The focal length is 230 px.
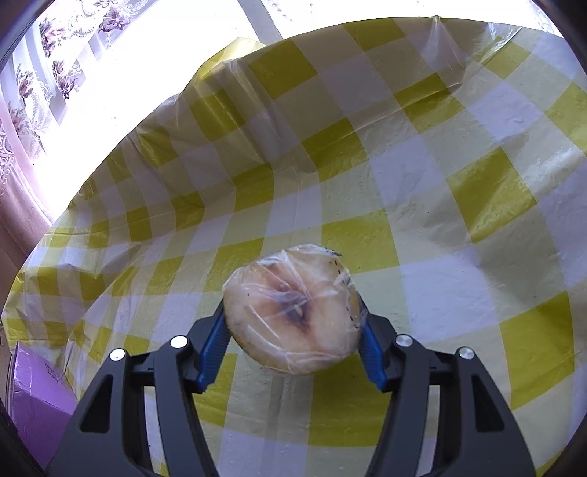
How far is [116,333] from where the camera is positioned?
21.2 centimetres

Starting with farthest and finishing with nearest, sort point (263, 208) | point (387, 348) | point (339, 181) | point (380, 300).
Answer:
point (263, 208)
point (339, 181)
point (380, 300)
point (387, 348)

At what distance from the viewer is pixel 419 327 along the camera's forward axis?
108 mm

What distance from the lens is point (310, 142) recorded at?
231mm

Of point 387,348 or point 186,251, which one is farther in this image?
point 186,251

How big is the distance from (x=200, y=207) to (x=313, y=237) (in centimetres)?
19.8

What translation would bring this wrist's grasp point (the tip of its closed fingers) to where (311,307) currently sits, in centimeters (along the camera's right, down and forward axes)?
(0.7, -0.9, -3.5)

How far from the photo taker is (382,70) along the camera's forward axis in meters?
0.169

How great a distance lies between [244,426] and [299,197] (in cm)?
21.3

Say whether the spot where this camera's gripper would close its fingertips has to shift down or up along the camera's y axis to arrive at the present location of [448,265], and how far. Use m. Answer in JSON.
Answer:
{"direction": "up", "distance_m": 0.021}

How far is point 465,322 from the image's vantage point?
0.096m

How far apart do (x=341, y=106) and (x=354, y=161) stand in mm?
62

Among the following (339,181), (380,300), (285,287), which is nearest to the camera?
(285,287)

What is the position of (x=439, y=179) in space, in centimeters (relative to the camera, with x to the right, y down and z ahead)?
(11.5, -4.9, 14.6)

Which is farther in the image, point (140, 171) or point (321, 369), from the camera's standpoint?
point (140, 171)

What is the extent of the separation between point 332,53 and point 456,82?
5.17 inches

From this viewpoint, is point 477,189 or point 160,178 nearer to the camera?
point 477,189

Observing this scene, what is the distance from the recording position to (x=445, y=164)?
14.3 cm

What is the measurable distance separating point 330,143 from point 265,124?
7.9 cm

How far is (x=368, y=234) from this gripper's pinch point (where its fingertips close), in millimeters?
82

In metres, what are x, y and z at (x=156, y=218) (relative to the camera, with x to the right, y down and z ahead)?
(-0.224, -0.039, 0.324)

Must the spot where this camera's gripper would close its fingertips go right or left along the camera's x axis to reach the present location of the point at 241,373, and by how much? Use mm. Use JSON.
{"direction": "left", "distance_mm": 36}

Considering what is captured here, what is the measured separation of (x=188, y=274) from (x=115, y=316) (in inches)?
6.14

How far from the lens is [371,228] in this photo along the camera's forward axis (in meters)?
0.172

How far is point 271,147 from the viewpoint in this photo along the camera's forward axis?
0.251 meters

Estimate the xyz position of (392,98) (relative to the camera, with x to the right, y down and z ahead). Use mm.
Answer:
(101, -146, 180)

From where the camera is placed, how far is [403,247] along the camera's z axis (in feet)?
0.485
